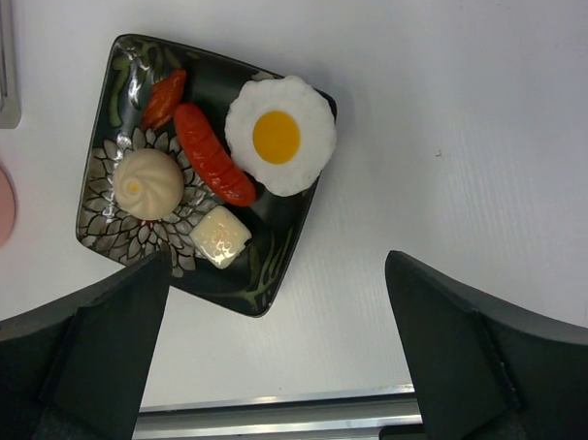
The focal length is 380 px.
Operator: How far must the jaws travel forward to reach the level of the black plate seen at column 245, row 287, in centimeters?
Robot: 7.8 centimeters
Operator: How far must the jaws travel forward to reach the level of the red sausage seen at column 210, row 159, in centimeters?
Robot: 13.7 centimeters
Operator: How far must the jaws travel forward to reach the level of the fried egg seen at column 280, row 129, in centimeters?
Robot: 14.7 centimeters
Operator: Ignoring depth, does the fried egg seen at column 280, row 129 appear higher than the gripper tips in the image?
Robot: yes
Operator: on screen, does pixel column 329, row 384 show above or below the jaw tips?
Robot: below
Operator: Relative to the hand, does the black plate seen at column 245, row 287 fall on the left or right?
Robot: left
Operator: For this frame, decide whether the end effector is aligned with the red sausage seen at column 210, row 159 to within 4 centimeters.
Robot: no
